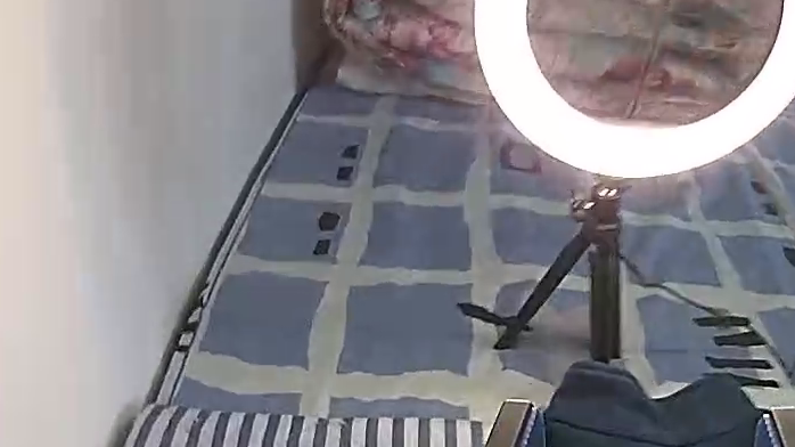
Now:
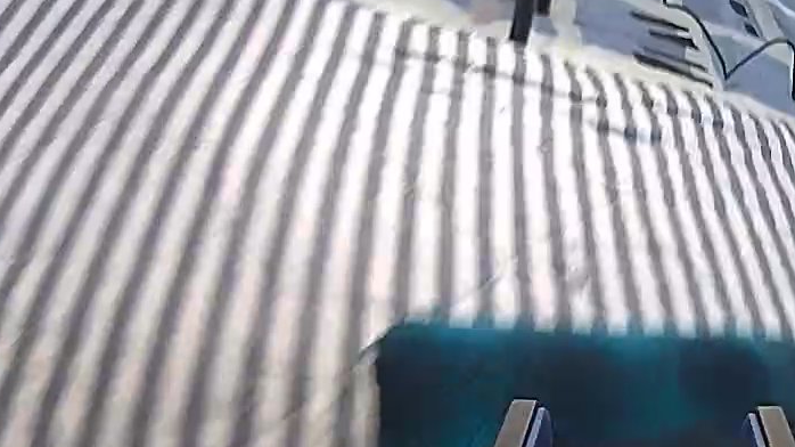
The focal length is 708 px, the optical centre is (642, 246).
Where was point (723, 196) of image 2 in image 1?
out of view
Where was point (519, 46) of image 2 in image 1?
hidden
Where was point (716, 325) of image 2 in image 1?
out of view
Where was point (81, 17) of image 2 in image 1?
out of view
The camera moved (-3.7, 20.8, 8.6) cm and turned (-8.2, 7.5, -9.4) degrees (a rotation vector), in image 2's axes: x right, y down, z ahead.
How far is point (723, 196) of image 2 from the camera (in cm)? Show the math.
In image 1: out of view, so can't triangulate
Depth by eye ≈ 53.2 cm
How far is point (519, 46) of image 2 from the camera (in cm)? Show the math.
In image 1: hidden, so can't triangulate
Depth by eye ≈ 54.0 cm
